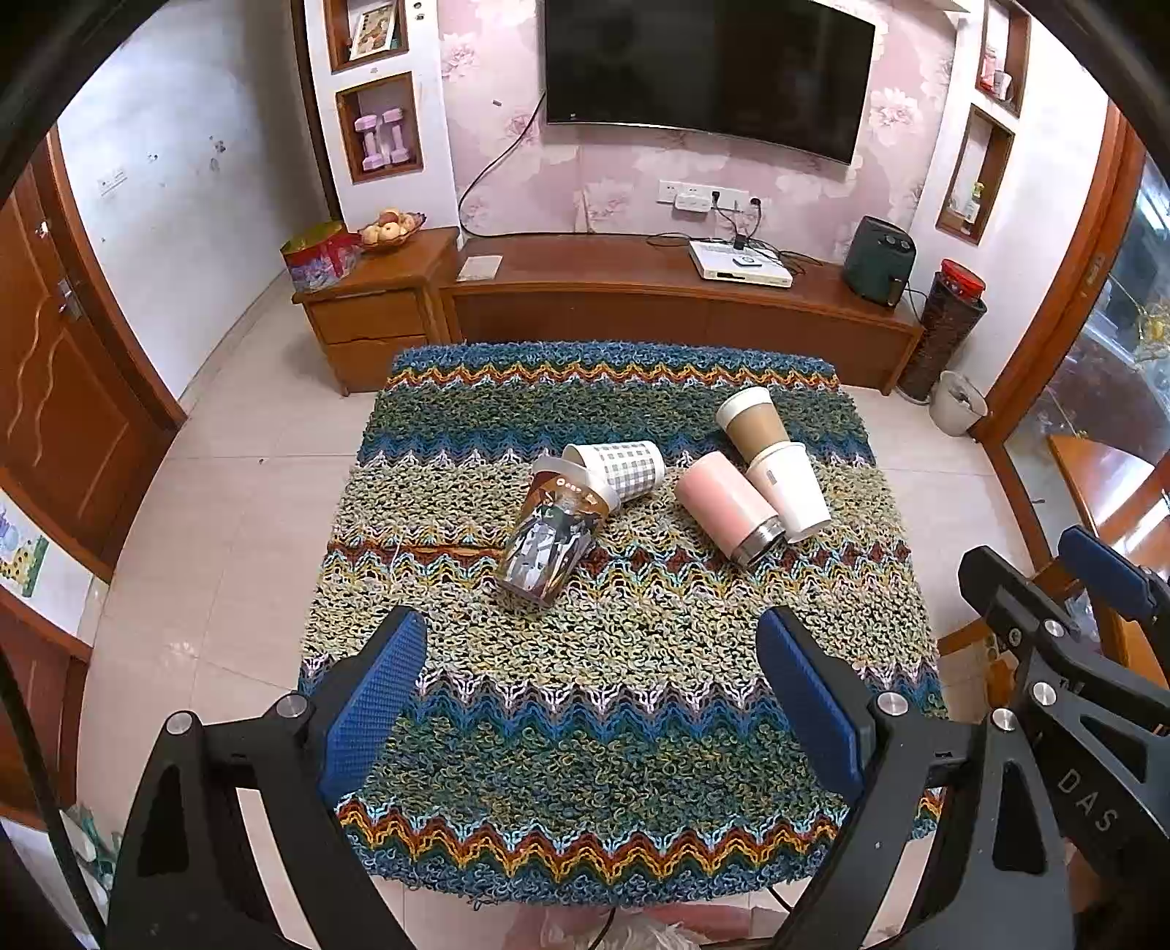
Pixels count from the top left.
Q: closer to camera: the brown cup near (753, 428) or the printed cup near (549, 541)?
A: the printed cup
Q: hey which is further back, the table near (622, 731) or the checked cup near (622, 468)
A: the checked cup
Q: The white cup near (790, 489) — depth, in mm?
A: 409 millimetres
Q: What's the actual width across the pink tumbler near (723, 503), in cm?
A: 6.4 centimetres
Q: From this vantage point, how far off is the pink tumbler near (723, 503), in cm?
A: 40.2 centimetres
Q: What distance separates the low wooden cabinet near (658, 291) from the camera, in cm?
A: 127.7 centimetres
